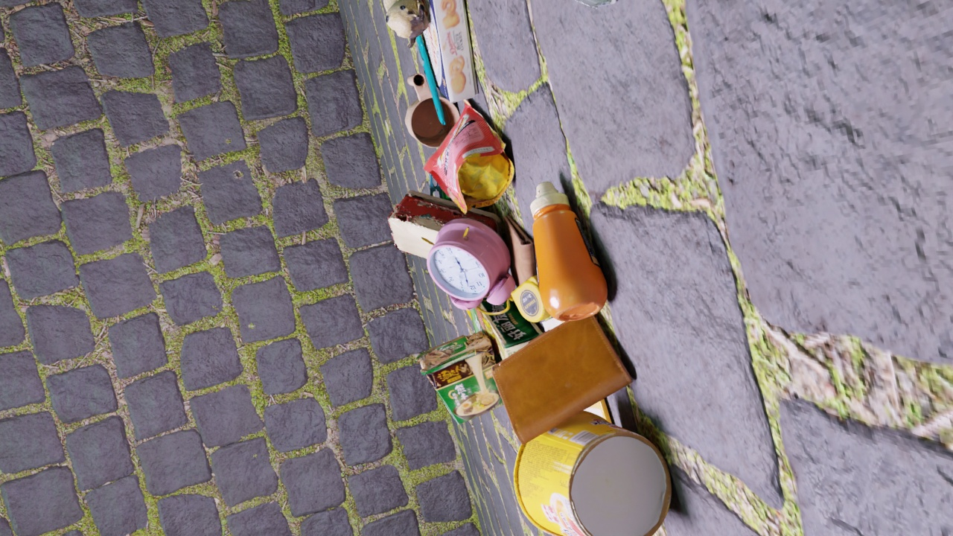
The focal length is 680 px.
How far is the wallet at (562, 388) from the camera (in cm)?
72.1
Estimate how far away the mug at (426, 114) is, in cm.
116.0
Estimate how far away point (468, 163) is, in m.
0.94
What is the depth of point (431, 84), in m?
1.01
